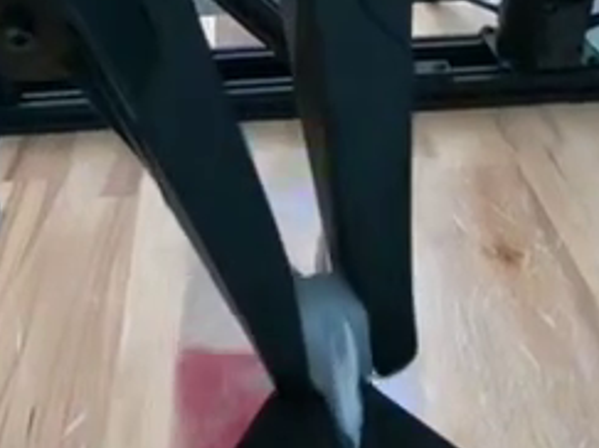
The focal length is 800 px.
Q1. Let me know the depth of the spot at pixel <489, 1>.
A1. 0.636 metres

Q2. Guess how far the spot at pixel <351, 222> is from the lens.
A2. 0.095 metres

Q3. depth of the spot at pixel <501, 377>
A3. 0.338 metres

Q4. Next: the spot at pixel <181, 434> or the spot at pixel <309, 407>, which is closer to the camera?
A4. the spot at pixel <309, 407>

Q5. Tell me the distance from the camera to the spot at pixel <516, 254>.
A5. 0.407 metres

